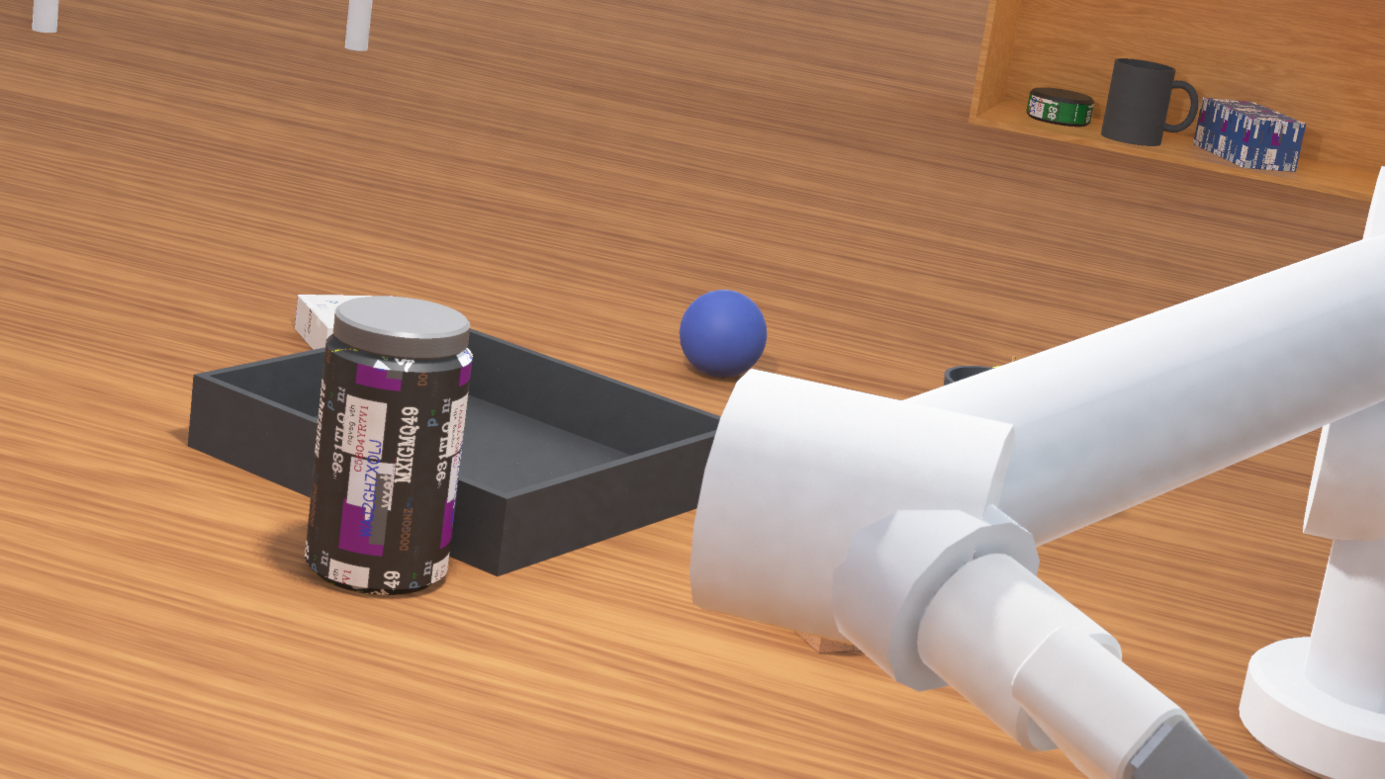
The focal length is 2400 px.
> how far is the spot at pixel 1361,48 from the spot at pixel 403,303 in real life
Options: 6.7ft | 13.8ft | 3.2ft
6.7ft
> What's the range from the camera to the jar seen at 389,445?
Options: 4.3ft | 11.2ft | 6.9ft
4.3ft
> Give an estimate of the distance between the jar seen at 389,445 and the spot at pixel 242,436.
Options: 0.7ft | 0.4ft | 2.6ft | 1.4ft
0.7ft
> How far do you reckon the ball seen at 723,333 is from the spot at pixel 410,193?
Options: 0.9ft | 1.9ft
1.9ft
> How far does the camera sit from the ball seen at 723,333?
Options: 5.9ft | 11.1ft
5.9ft
> Need the farther of the spot at pixel 410,193 and the spot at pixel 1375,282 from the camera.
Options: the spot at pixel 1375,282 | the spot at pixel 410,193
the spot at pixel 410,193
